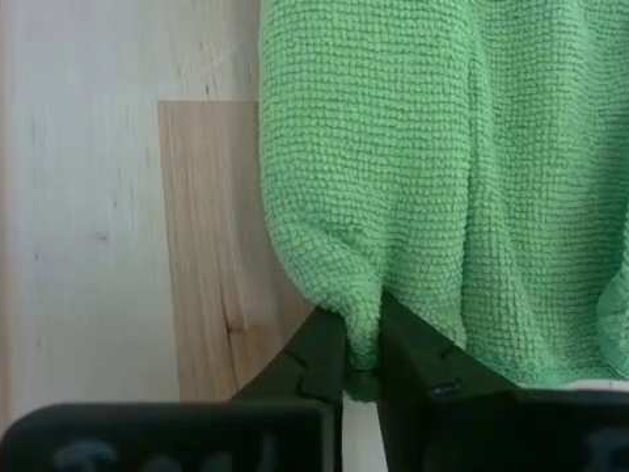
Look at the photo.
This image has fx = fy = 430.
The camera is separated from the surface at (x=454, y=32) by 0.103 metres.
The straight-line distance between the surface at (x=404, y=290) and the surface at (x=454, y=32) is 0.064 metres.
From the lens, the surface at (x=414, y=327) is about 0.085 metres away.
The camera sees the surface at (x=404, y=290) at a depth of 0.102 metres.
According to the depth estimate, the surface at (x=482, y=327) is 0.108 metres from the camera.
